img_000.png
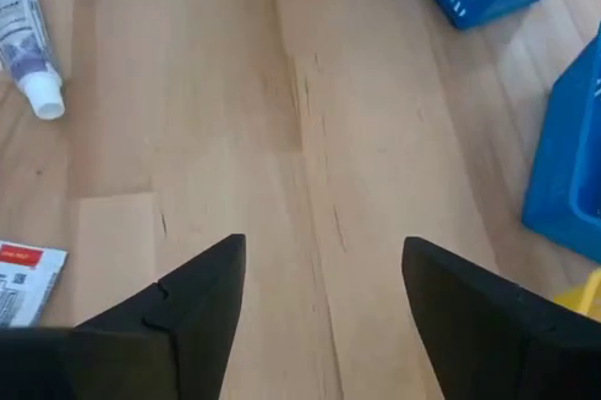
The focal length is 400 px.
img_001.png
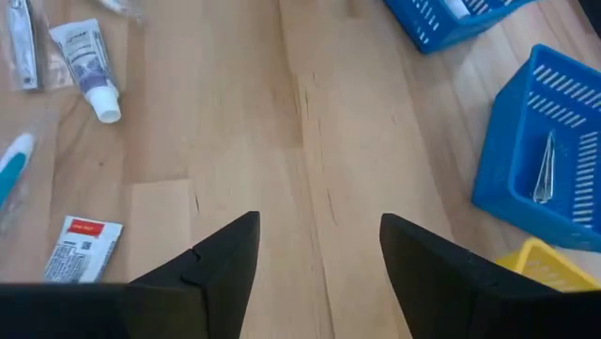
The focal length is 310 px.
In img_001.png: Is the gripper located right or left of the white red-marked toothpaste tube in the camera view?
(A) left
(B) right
(B) right
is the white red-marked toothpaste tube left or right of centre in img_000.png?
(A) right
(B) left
(B) left
